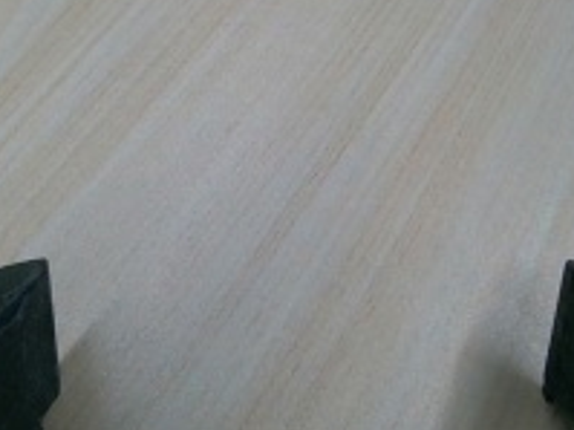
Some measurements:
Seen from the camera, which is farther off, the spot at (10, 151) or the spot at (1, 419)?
The more distant is the spot at (10, 151).
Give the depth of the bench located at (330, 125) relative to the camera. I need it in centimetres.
13.3 cm or so.
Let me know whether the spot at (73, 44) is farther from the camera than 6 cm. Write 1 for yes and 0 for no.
1
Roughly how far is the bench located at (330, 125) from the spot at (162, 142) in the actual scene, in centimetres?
The distance is about 3.5 cm.
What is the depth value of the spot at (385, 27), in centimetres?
That's 14.9 cm.
